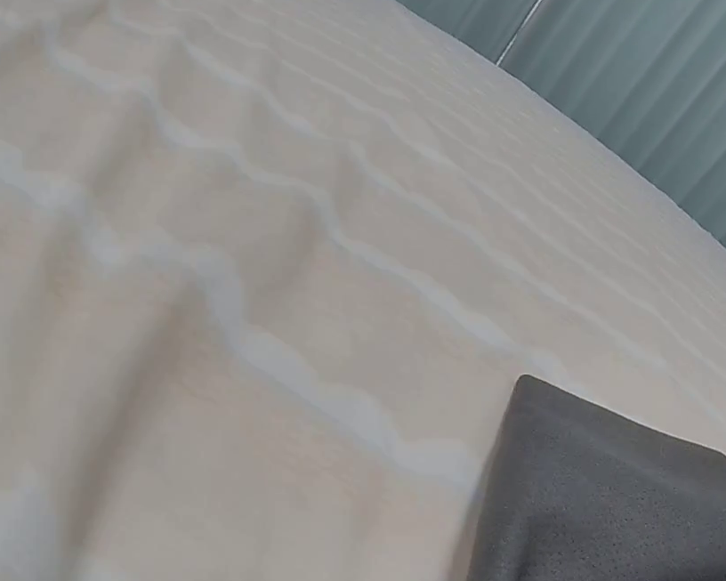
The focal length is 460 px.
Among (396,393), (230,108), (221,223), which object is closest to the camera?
(396,393)

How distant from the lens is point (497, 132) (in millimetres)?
480

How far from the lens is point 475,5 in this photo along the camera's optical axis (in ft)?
4.650

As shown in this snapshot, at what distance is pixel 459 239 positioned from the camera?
0.784 feet

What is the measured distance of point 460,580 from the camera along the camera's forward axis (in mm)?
98

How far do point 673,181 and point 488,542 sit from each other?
165.2 centimetres

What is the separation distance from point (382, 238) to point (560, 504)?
5.23 inches

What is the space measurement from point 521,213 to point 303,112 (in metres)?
0.159

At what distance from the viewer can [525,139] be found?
53.3 centimetres

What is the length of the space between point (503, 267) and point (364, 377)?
0.421ft

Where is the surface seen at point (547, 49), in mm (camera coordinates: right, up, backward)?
(552, 812, -1372)

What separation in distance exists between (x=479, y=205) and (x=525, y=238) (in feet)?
0.120

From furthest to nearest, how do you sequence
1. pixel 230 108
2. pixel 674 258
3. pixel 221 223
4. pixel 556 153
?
pixel 556 153
pixel 674 258
pixel 230 108
pixel 221 223

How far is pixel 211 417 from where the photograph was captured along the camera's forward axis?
4.29 inches

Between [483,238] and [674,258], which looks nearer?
[483,238]

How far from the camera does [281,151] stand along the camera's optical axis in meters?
0.224

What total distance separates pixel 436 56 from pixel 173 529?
2.502ft

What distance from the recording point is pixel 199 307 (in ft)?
0.436

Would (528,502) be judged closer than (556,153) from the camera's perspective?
Yes

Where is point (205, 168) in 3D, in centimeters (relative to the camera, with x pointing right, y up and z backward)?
(-6.2, 4.8, -18.6)

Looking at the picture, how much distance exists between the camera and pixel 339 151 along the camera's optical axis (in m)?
0.253

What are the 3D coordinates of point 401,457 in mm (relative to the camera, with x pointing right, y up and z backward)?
(9, -46, -123)

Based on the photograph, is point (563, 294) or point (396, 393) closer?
point (396, 393)
